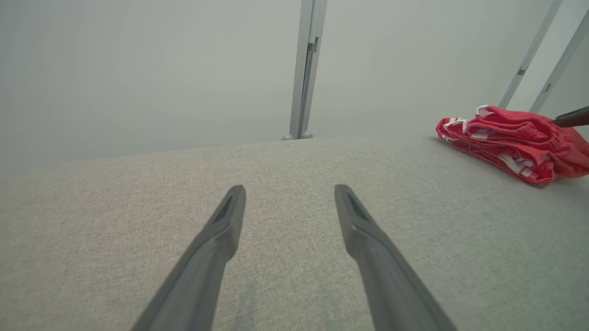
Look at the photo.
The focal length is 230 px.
(1) Is it the spot at pixel (x=208, y=25) or the metal post near (x=305, y=69) that's farther from the camera?
Solution: The metal post near (x=305, y=69).
(2) Is it the spot at pixel (x=438, y=288) or the spot at pixel (x=471, y=188) that's farther from the camera?
Solution: The spot at pixel (x=471, y=188).
(3) Is it the spot at pixel (x=395, y=139) or the spot at pixel (x=124, y=145) that's farther from the camera?
Solution: The spot at pixel (x=124, y=145).
(4) Is it the spot at pixel (x=279, y=216) or the spot at pixel (x=295, y=315) that's farther from the camera?
Solution: The spot at pixel (x=279, y=216).
(5) I want to know how far the metal post near (x=305, y=69) is from the spot at pixel (x=395, y=139). Roughly is fine. Don't use digits.
Solution: Thirty-three centimetres.
